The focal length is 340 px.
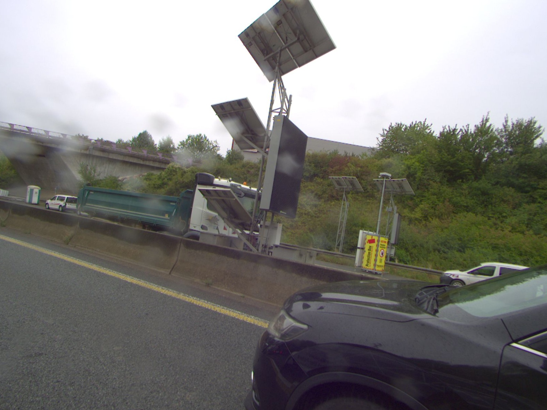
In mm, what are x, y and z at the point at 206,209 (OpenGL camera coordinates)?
(-2302, -149, -11522)

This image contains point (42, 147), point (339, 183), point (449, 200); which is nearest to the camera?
point (339, 183)

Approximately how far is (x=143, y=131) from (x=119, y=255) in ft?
217

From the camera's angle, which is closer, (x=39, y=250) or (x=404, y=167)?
(x=39, y=250)

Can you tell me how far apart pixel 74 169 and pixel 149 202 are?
44.4 m

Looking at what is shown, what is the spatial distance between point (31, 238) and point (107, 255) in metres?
2.82

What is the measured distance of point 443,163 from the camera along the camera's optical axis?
33.0m

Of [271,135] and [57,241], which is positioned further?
[57,241]

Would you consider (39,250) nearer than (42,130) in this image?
Yes

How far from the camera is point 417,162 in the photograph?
1350 inches

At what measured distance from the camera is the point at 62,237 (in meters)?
9.35

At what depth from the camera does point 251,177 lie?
44579 mm

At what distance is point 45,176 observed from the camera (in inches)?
2097

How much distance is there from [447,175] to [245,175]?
2344cm

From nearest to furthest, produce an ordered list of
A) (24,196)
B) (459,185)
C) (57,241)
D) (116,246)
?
(116,246) < (57,241) < (459,185) < (24,196)

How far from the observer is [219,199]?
334 inches

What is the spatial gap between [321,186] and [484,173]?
15.6m

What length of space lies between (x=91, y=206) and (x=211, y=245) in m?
10.2

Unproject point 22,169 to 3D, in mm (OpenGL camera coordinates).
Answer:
(-42709, 5837, -56096)

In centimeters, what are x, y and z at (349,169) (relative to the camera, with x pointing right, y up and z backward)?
(848, 376, -3818)

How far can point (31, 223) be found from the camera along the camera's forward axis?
1046cm

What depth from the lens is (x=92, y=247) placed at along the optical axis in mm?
8665

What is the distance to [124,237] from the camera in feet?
27.3
